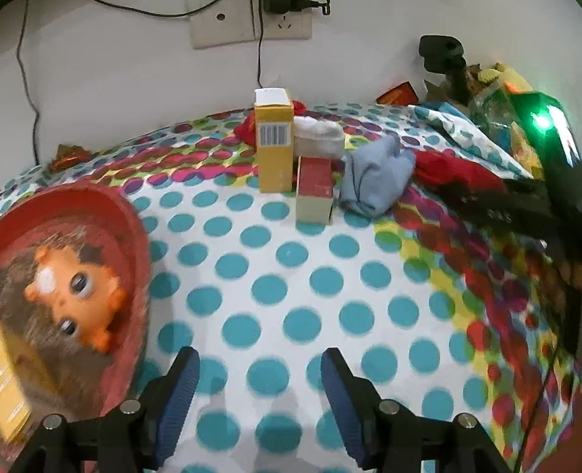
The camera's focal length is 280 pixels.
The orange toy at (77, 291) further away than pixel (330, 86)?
No
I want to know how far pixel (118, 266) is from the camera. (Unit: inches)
I'd say 7.6 inches.
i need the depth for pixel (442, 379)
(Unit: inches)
Looks like 5.5 inches.
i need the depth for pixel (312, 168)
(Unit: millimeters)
About 235 millimeters from the camera.
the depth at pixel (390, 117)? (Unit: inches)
I'd say 16.0 inches.
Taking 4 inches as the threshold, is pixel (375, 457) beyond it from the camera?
No
